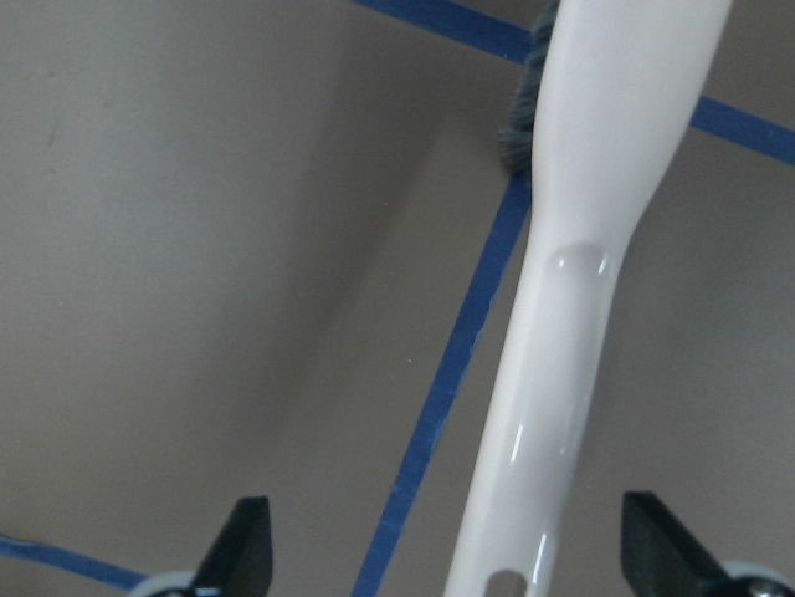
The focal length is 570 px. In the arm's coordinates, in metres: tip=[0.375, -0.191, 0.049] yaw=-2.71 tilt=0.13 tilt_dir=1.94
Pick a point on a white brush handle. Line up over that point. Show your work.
White brush handle: pixel (627, 62)
Spot straight below the gripper: (433, 420)
Error right in the picture ≈ 0.043 m
Error up in the picture ≈ 0.117 m
Picture right, in the arm's axes = (cos(yaw), sin(yaw)) = (cos(-2.71), sin(-2.71)) = (-0.908, -0.418)
Picture up, in the arm's axes = (-sin(yaw), cos(yaw)) = (0.418, -0.908)
Move = error right × picture right + error up × picture up = 0.043 × (-0.908, -0.418) + 0.117 × (0.418, -0.908) = (0.010, -0.124) m
New position = tip + move = (0.375, -0.191) + (0.010, -0.124) = (0.385, -0.315) m
Distance to move = √(0.010² + (-0.124)²) = 0.124 m
Already lined up (within 0.02 m)? 0.124 ≥ 0.02, so no
